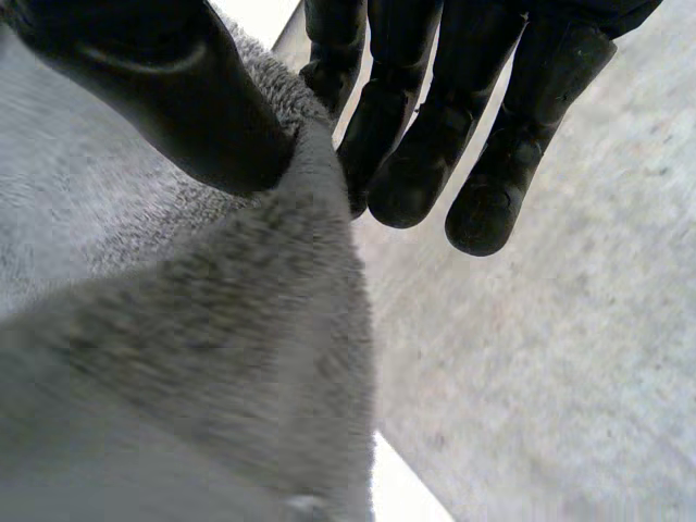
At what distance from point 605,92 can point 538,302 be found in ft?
1.028

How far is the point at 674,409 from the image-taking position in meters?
0.535

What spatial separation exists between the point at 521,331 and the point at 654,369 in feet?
0.544

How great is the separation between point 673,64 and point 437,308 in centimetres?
46.4

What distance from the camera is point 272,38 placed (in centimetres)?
92.2

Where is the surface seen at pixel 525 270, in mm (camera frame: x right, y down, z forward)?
(271, 19, 639)

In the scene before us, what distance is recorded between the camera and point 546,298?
2.036ft

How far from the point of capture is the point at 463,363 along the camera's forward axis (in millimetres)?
673

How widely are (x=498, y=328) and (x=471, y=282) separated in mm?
82

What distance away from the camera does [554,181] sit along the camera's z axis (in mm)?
629

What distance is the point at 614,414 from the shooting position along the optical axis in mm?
566

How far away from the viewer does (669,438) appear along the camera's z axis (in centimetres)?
53.5

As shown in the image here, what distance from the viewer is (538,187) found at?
0.638 m

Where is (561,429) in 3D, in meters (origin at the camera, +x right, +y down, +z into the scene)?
(0.305, 0.241, 0.596)

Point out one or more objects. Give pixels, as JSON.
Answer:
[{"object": "towel", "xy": [197, 360]}]
